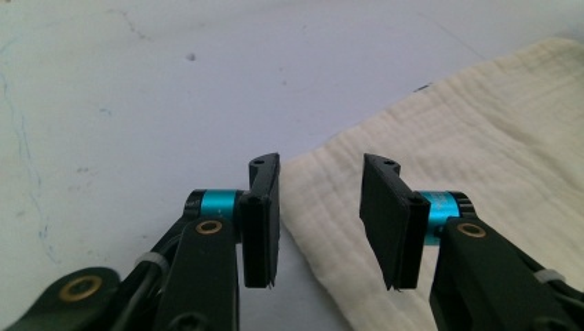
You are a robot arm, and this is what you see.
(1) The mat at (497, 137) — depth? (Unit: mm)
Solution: 181 millimetres.
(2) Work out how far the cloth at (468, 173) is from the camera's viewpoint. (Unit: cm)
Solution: 16.1 centimetres.
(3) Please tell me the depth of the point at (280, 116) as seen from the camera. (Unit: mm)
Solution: 165 millimetres.
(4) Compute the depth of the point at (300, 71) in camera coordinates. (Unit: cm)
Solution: 18.9 centimetres.
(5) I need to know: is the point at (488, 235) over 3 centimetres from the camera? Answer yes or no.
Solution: Yes.
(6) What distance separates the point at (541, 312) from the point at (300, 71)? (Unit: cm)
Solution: 16.8 centimetres.
